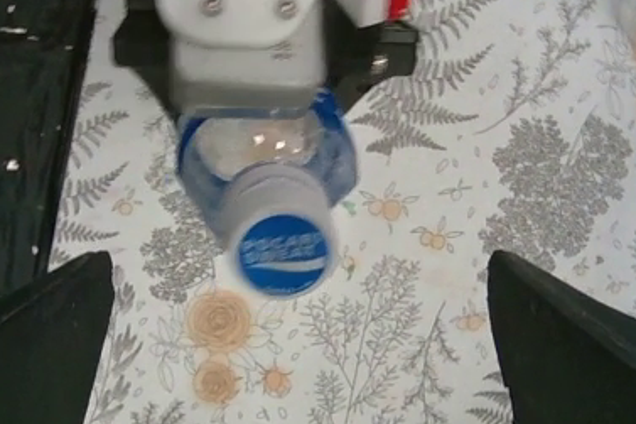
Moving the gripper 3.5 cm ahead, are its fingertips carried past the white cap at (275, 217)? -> Yes.
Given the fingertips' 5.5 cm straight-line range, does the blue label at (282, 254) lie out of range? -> No.
